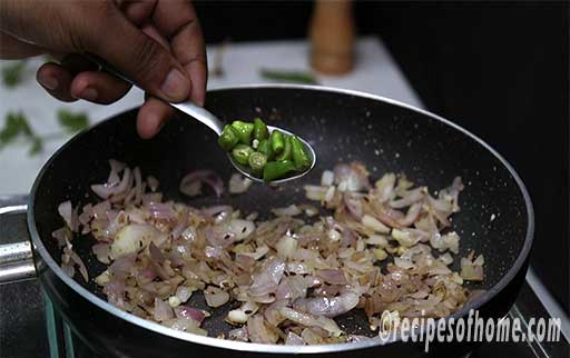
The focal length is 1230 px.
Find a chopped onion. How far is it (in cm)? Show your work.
Pixel: (198, 180)
Opposite edges: (180, 184), (223, 181)
Apparent size = sqrt((223 - 180)**2 + (184 - 181)**2) = 43 px
Physical size ~ 2.4 cm
Depth = focal length * physical size / apparent size = 1230 * 2.4 / 43 = 68.7 cm
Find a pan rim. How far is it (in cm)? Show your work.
Pixel: (258, 346)
Opposite edges: (49, 266), (530, 217)
Apparent size = sqrt((530 - 49)**2 + (266 - 217)**2) = 483 px
Physical size ~ 21.0 cm
Depth = focal length * physical size / apparent size = 1230 * 21.0 / 483 = 53.5 cm
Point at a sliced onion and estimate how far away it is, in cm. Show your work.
Pixel: (327, 305)
Opposite edges: (294, 307), (357, 302)
Apparent size = sqrt((357 - 294)**2 + (307 - 302)**2) = 63 px
Physical size ~ 3.0 cm
Depth = focal length * physical size / apparent size = 1230 * 3.0 / 63 = 58.6 cm
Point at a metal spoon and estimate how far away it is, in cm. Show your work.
Pixel: (218, 127)
Opposite edges: (87, 56), (305, 173)
Apparent size = sqrt((305 - 87)**2 + (173 - 56)**2) = 247 px
Physical size ~ 12.8 cm
Depth = focal length * physical size / apparent size = 1230 * 12.8 / 247 = 63.7 cm
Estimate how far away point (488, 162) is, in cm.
63.9
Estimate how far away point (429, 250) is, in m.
0.64
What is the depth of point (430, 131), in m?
0.67
